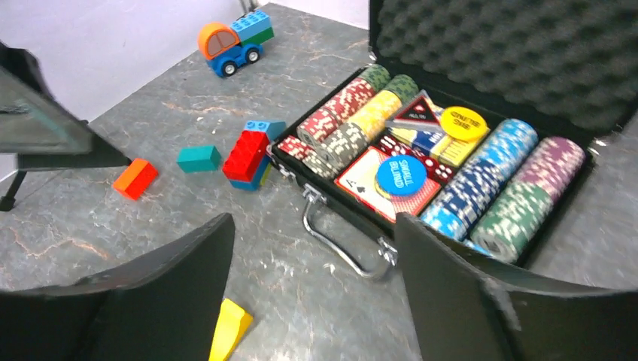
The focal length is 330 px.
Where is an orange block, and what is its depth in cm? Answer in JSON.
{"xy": [138, 176], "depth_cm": 43.6}
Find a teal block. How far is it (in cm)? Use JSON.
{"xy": [198, 158], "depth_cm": 43.0}
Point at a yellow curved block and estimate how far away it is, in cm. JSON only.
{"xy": [233, 323], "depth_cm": 30.0}
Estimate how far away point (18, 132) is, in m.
0.185
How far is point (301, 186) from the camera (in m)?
0.384
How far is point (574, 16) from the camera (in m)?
0.279
